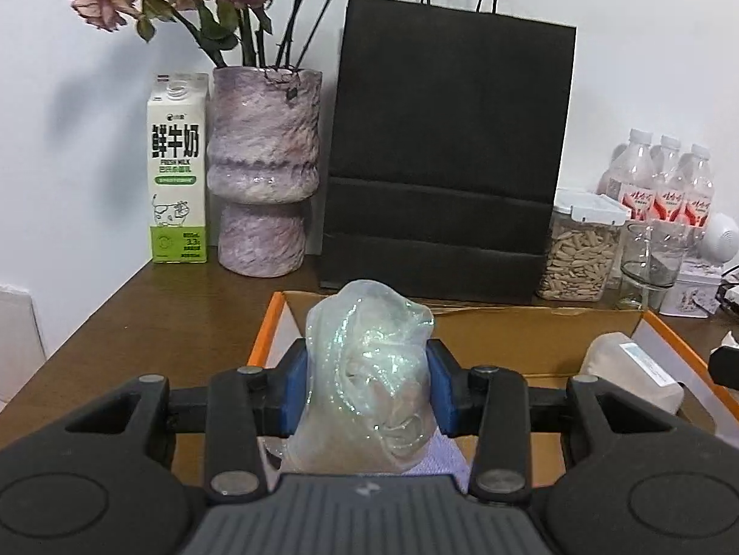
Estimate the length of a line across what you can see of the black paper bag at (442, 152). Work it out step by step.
Physical size ≈ 25.2 cm
Edge pixels: (331, 140), (558, 166)
Size in the image = √((558 − 331)² + (166 − 140)²) = 228 px
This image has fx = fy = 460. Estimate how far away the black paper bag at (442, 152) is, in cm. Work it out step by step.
Depth = focal length × physical size / size in the image = 460 × 25.2 / 228 = 50.8 cm
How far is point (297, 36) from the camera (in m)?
0.532
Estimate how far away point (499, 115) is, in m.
0.463
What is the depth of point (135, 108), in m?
0.577
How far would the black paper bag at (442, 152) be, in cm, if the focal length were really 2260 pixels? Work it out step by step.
Depth = focal length × physical size / size in the image = 2260 × 25.2 / 228 = 249.8 cm
